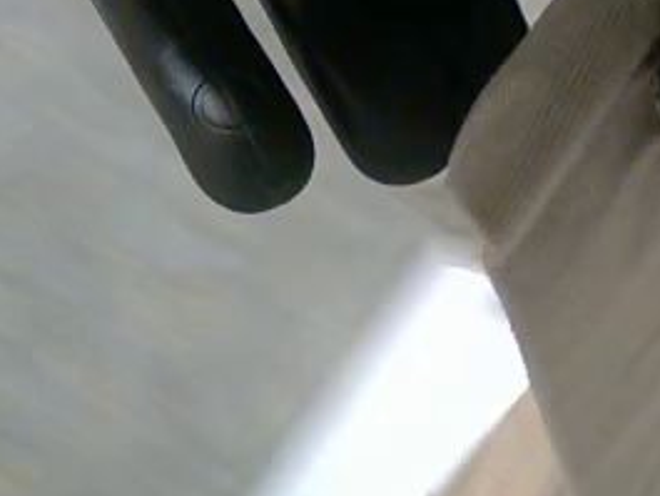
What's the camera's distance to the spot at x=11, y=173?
25.8 inches
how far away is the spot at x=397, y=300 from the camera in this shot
27.8 inches
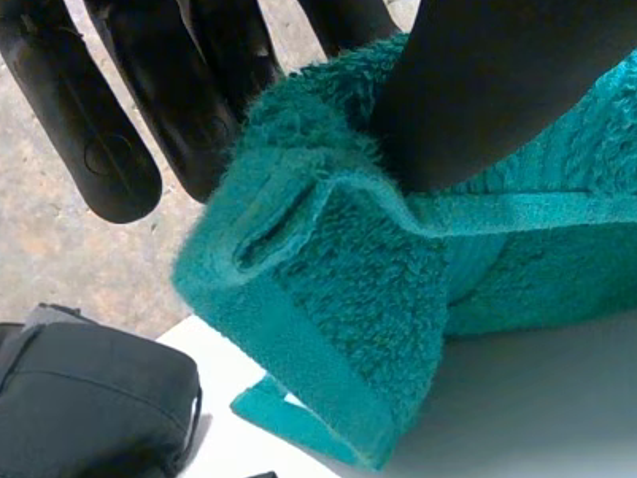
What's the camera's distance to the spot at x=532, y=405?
11.1 inches
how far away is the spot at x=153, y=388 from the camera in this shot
13.9 inches
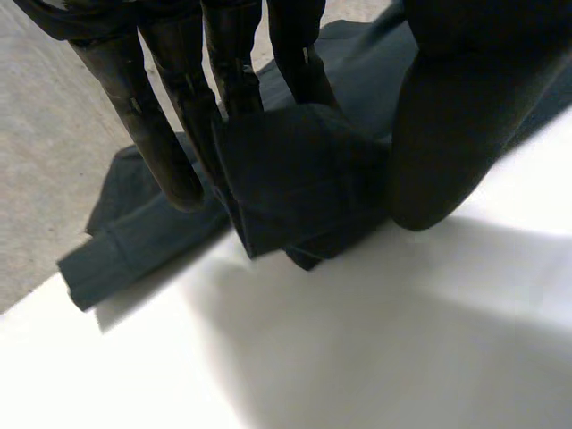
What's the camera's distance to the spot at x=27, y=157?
18.2 inches
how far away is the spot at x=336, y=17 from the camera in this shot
28.6 inches
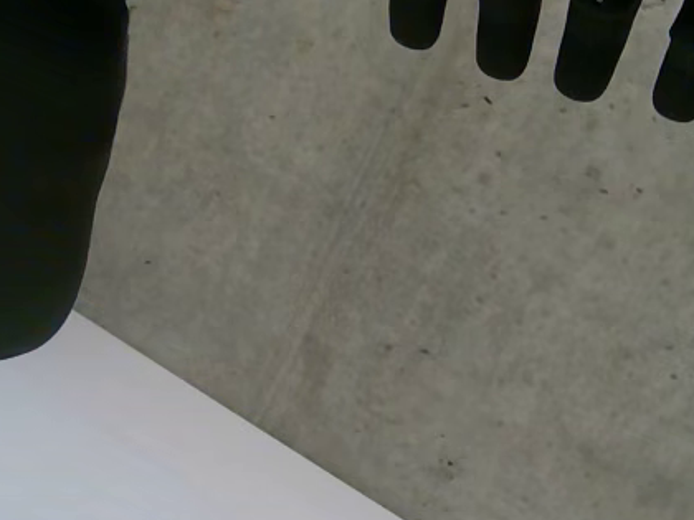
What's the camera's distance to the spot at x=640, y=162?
23.8 inches
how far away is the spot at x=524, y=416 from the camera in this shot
24.9 inches
